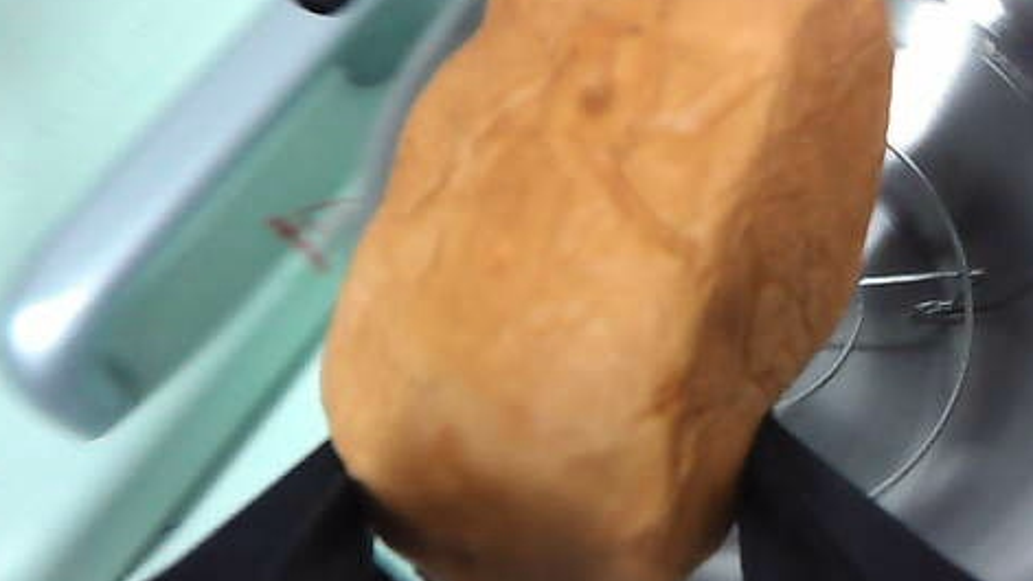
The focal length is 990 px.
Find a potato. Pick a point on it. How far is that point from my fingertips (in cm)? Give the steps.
Where the fingertips would meet: at (558, 446), depth ≈ 12.3 cm
Potato: at (619, 259), depth ≈ 8.4 cm
Forward = object depth - fingertip depth = 8.4 - 12.3 = -3.9 cm
Right of the fingertips ≈ 0.5 cm
Down from the fingertips ≈ -2.5 cm
Total distance = √(forward² + right² + down²) = √((-3.9)² + 0.5² + (-2.5)²) = 4.7 cm
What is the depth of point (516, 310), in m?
0.09
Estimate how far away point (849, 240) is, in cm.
10.5
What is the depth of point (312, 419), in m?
0.27
